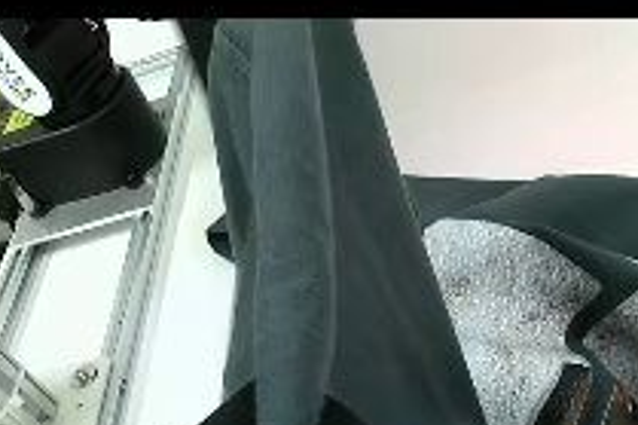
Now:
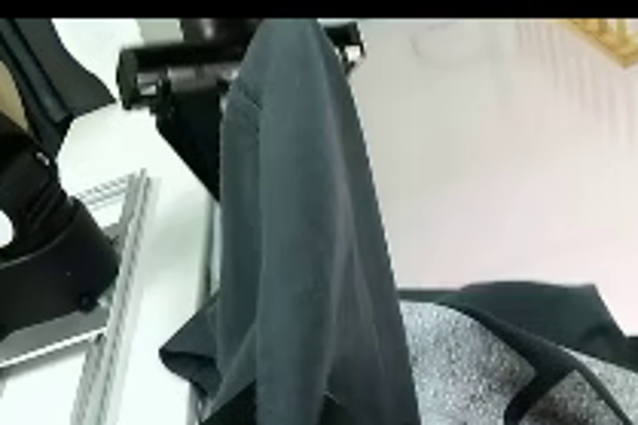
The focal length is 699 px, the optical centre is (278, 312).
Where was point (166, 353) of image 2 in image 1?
[212, 233]
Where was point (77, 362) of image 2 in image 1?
[123, 238]
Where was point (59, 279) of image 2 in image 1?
[105, 153]
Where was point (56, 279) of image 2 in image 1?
[102, 153]
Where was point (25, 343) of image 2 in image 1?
[71, 218]
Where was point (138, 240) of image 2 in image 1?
[187, 113]
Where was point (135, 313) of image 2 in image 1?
[182, 192]
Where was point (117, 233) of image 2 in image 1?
[165, 107]
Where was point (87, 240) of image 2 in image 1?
[133, 113]
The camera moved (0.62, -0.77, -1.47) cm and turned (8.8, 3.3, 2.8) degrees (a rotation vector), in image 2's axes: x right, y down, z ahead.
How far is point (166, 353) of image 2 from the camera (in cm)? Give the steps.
In image 1: (212, 233)
Lens distortion: small
Corrected for the turn = (212, 233) rotated by (-8.8, -3.3, -2.8) degrees = (170, 345)
Parallax in y = 345 − 353 = -8 px, too small to triangulate
Depth ≈ 60.8 cm
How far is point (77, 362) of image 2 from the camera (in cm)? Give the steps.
In image 1: (123, 238)
Lens distortion: small
Corrected for the turn = (123, 238) rotated by (-8.8, -3.3, -2.8) degrees = (80, 354)
Parallax in y = 354 − 362 = -8 px, too small to triangulate
Depth ≈ 65.4 cm
